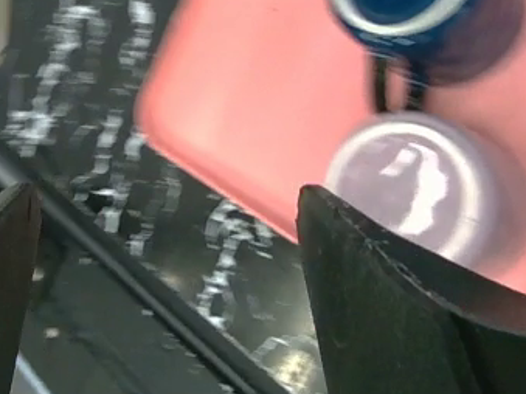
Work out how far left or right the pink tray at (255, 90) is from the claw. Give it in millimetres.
61 millimetres right or so.
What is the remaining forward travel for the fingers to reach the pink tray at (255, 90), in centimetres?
Around 21.5 centimetres to go.
